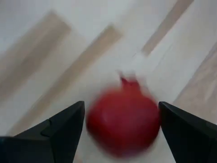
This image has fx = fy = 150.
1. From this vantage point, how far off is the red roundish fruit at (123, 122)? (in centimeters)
7.9 cm
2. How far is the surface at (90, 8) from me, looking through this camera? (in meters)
0.123 m
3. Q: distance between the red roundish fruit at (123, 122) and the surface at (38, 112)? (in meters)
0.065 m
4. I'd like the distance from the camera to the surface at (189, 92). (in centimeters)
12.8 cm
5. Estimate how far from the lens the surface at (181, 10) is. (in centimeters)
13.7 cm
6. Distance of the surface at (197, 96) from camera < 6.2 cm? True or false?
False
